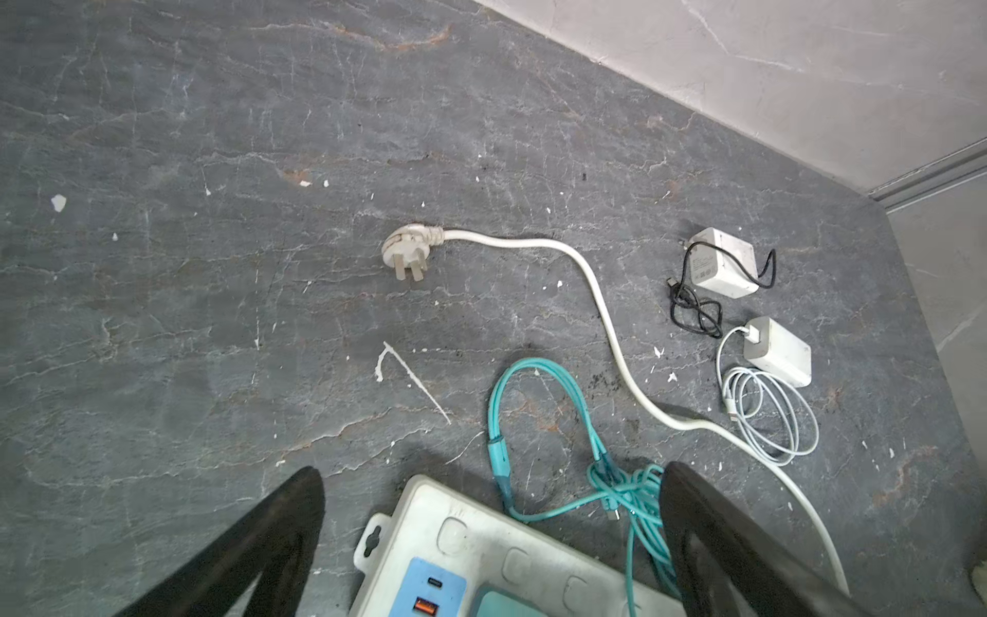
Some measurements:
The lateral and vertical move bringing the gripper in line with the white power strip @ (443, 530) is 3 cm left and 11 cm down.
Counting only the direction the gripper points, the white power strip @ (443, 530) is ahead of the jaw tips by 5 cm.
